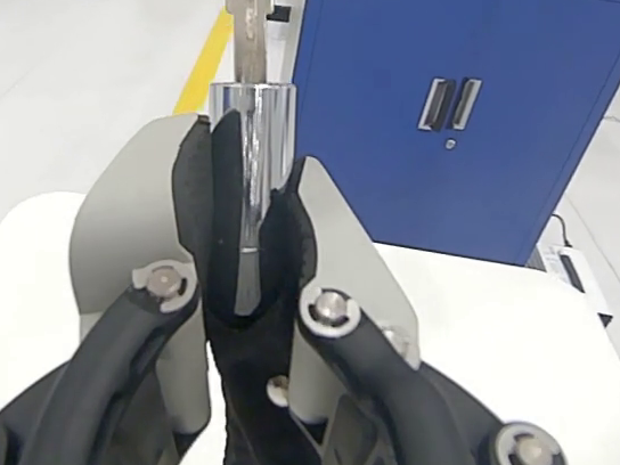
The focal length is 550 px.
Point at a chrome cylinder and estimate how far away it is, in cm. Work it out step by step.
Location: (268, 108)
Opposite edges: (247, 314), (252, 83)
Size in pixels = √((252 - 247)² + (314 - 83)²) = 231 px
Real size ≈ 4.6 cm
Distance = focal length · real size / size in pixels = 550 · 4.6 / 231 = 11.0 cm
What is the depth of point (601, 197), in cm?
187.7
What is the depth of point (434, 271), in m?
0.556
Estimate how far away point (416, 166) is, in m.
1.160
